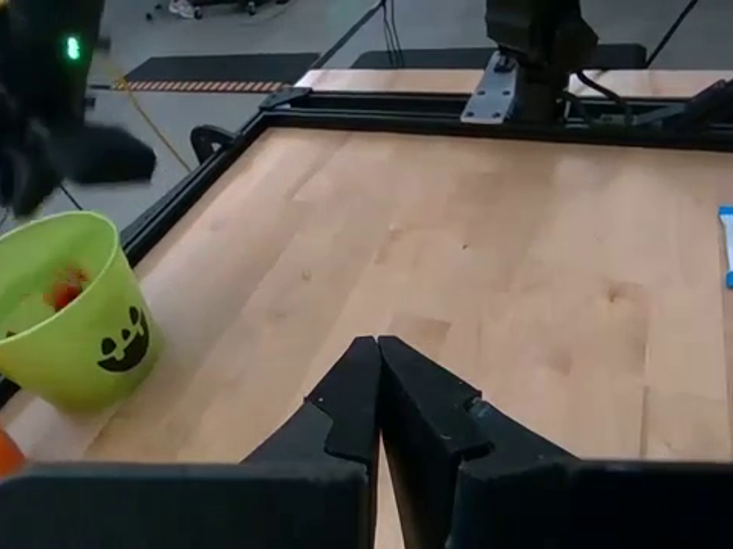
camera-to-pixel (55, 112) distance: 0.30 m.
camera-to-pixel (580, 149) distance: 0.56 m.
camera-to-pixel (78, 126) distance: 0.30 m.
